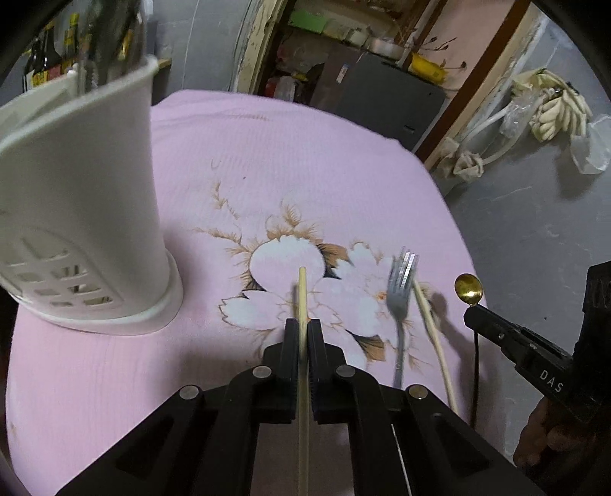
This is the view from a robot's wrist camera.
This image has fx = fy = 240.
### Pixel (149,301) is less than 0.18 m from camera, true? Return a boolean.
true

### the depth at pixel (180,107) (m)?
0.224 m

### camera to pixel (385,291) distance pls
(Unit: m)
0.187 m

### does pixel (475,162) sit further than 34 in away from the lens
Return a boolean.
false

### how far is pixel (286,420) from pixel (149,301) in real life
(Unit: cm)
8.6 cm

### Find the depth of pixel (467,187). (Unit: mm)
692 mm

